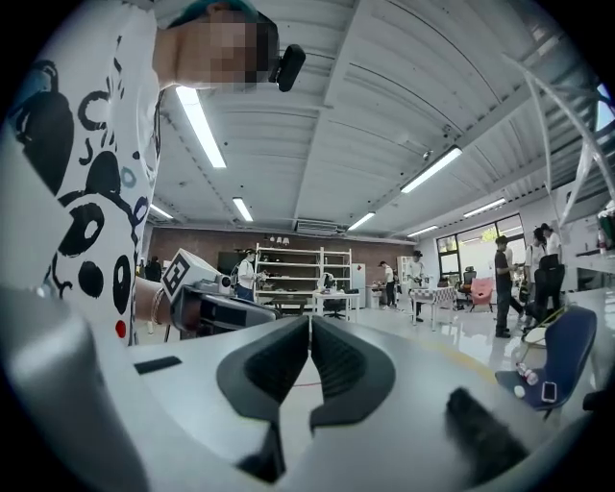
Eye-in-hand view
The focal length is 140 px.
the spot at pixel 335,175 or the spot at pixel 307,216 nearer to camera -> the spot at pixel 335,175
How far from the camera would you say the spot at pixel 297,127 is in cm? A rough figure will do. Spell it out. -> one hundred fifty-nine centimetres
Work out how far the spot at pixel 403,262 is from the camera's viewpoint. [cm] A rough figure will do. Spell it out. -> five hundred fifteen centimetres
Farther one, the spot at pixel 365,209 or the spot at pixel 191,318? -> the spot at pixel 365,209
From where this photo was taken, how far away is the spot at pixel 346,204 in cm? A rough figure will do. Spell it out. -> three hundred sixty-nine centimetres
Length of the straight line joining the spot at pixel 191,318 and the spot at pixel 403,262 in cm? A rough figure will do. Spell it out. -> six hundred thirty-three centimetres
